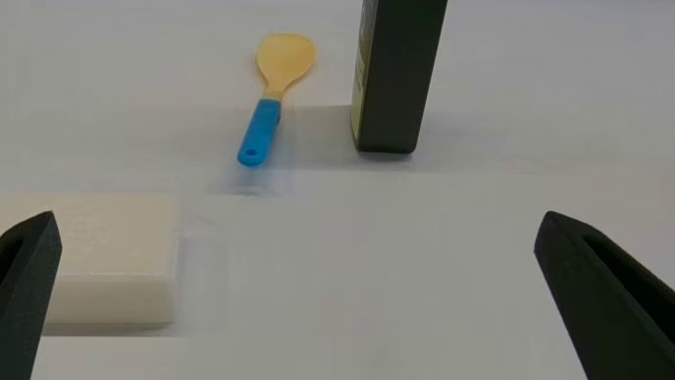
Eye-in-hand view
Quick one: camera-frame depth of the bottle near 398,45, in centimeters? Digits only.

33

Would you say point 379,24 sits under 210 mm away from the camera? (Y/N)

N.

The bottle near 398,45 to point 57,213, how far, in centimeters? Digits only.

18

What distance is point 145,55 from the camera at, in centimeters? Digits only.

46

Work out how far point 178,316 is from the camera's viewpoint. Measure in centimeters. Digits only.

25

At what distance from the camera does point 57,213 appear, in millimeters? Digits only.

256

